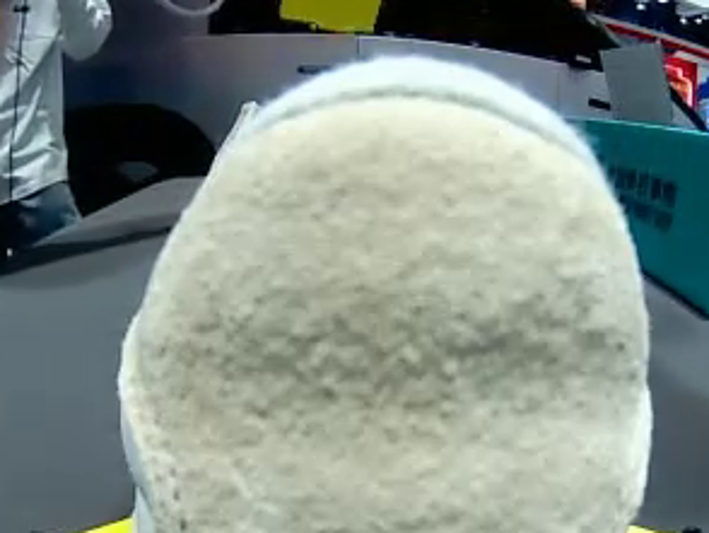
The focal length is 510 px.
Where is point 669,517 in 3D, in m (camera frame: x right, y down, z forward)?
(0.113, 0.086, 0.141)

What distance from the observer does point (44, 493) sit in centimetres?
14.6

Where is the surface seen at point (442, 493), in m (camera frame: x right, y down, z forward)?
(0.009, 0.023, 0.049)

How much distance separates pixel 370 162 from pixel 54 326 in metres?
0.300

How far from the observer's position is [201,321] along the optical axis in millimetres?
52

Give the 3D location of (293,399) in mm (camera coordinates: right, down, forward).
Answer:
(-6, 13, 51)

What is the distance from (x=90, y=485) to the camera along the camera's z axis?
6.05 inches

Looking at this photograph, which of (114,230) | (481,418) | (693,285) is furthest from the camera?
(114,230)

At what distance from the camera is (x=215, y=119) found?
240.5 cm

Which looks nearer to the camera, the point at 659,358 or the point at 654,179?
the point at 659,358

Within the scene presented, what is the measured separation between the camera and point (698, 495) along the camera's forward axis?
14.9 cm

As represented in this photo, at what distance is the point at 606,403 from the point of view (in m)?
0.053

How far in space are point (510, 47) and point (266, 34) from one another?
4.019 feet

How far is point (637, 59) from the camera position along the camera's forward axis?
0.705m

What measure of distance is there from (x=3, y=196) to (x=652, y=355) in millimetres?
1279

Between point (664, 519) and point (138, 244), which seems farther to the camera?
point (138, 244)

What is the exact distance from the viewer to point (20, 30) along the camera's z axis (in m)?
0.959

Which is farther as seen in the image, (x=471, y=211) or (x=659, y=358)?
(x=659, y=358)

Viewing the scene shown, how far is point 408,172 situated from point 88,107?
2.810m

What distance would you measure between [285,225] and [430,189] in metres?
0.015

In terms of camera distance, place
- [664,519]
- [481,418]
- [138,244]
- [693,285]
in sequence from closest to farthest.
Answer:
[481,418], [664,519], [693,285], [138,244]

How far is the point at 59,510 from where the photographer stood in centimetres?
14.0

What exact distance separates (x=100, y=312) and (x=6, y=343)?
0.069m
